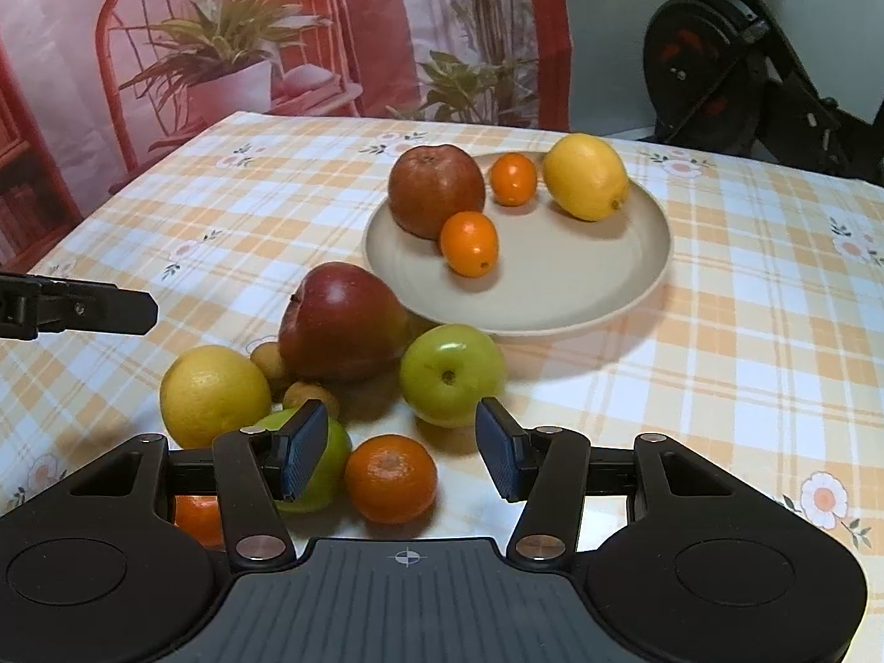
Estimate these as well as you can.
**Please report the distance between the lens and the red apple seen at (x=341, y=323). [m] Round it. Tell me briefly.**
Along the camera's viewing axis, the red apple seen at (x=341, y=323) is 0.21 meters out.

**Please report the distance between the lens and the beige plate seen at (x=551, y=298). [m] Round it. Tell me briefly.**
Along the camera's viewing axis, the beige plate seen at (x=551, y=298) is 0.27 meters out.

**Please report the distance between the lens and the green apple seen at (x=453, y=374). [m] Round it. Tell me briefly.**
Along the camera's viewing axis, the green apple seen at (x=453, y=374) is 0.20 meters out.

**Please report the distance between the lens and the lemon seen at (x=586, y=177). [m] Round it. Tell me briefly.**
Along the camera's viewing axis, the lemon seen at (x=586, y=177) is 0.28 meters out.

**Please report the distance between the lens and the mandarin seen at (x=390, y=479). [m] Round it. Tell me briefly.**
Along the camera's viewing axis, the mandarin seen at (x=390, y=479) is 0.17 meters out.

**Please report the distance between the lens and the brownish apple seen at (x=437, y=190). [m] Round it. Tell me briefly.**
Along the camera's viewing axis, the brownish apple seen at (x=437, y=190) is 0.29 meters out.

